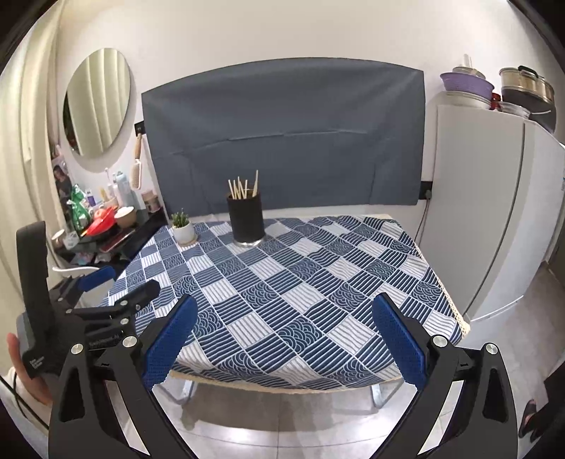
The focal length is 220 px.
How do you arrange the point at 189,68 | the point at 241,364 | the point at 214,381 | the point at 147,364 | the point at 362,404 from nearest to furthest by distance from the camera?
the point at 147,364 → the point at 241,364 → the point at 214,381 → the point at 189,68 → the point at 362,404

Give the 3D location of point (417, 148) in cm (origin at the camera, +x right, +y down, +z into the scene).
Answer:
(56.9, -36.3, 73.2)

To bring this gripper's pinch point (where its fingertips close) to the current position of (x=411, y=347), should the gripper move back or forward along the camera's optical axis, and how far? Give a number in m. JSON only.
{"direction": "back", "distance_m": 0.059}

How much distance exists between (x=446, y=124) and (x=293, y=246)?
2.623ft

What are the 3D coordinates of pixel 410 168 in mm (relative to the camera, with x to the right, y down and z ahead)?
(545, -283, 780)

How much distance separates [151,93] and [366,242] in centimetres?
101.6

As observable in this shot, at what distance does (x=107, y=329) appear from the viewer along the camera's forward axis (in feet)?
0.353

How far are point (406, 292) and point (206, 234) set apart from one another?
26.99 inches

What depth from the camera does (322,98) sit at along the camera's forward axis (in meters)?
0.668

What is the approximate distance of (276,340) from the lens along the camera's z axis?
1.308 feet

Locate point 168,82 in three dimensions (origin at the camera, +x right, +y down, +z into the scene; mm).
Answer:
(-458, -612, 626)

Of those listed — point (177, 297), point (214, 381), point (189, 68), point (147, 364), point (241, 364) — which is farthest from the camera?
point (189, 68)

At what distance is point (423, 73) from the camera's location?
55.7cm

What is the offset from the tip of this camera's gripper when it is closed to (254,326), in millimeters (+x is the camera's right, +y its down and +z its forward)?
(-59, 158, 304)

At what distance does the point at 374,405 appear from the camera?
2.401 feet

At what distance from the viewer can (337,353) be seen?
360 mm

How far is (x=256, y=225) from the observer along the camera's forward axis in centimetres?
68.2

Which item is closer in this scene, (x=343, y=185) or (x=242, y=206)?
(x=242, y=206)

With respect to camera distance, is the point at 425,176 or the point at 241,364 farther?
the point at 425,176

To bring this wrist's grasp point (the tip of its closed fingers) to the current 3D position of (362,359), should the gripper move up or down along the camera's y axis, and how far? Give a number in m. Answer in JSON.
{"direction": "down", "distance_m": 0.197}

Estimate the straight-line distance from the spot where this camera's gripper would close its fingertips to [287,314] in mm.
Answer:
354

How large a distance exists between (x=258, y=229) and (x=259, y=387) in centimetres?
46.5

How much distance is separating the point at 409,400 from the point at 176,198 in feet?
4.909

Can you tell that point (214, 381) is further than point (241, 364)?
Yes

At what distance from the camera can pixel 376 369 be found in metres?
0.333

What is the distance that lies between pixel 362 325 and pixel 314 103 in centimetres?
72.4

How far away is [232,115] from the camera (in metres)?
0.710
